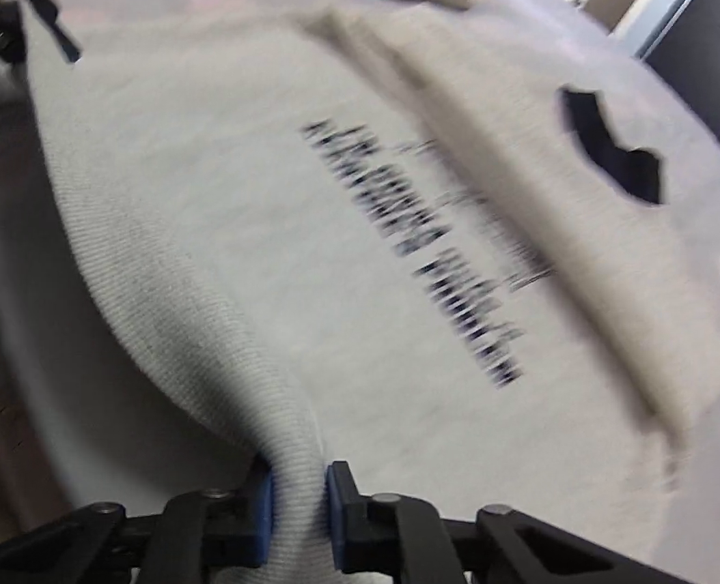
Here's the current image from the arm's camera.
**Question:** Please identify which of pixel (x=167, y=46) and pixel (x=606, y=29) is nearest the camera.
1. pixel (x=606, y=29)
2. pixel (x=167, y=46)
**Answer:** 2

**Question:** Pixel (x=349, y=100) and pixel (x=251, y=393): distance?
1. 319.0 centimeters
2. 147.7 centimeters
3. 31.7 centimeters
4. 68.4 centimeters
**Answer:** 3

**Question:** What's the z-distance of pixel (x=515, y=119) from the camera?
1. 42.2 centimeters
2. 11.0 centimeters
3. 82.7 centimeters
4. 21.6 centimeters
**Answer:** 1

**Question:** How far from the camera would you say pixel (x=251, y=393) is?
1. 8.3 centimeters
2. 18.6 centimeters
3. 27.7 centimeters
4. 12.4 centimeters
**Answer:** 4

**Question:** In three-dimensional space, how far apart are pixel (x=606, y=29) and pixel (x=167, y=46)?
1. 869.4 centimeters
2. 441.6 centimeters
**Answer:** 2

